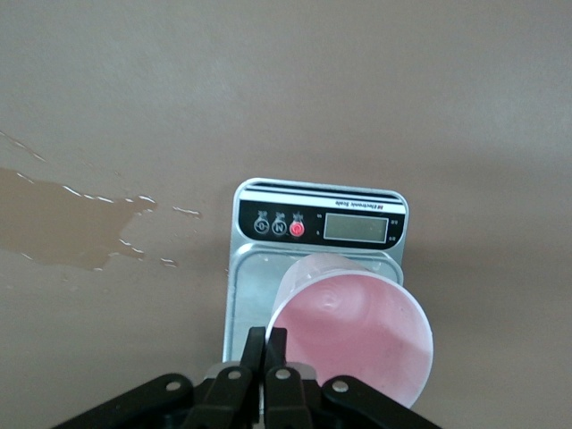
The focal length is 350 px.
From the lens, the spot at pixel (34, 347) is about 30.2 cm away.
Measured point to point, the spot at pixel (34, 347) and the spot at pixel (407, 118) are 38.3 cm apart.
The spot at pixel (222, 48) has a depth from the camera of 27.6 cm.
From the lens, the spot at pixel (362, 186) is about 30.6 cm away.
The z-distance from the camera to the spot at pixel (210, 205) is 29.6 cm.
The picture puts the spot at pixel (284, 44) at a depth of 28.0 cm.
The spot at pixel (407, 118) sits 30.0 cm from the camera.
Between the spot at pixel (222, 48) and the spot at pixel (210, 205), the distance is 12.7 cm.
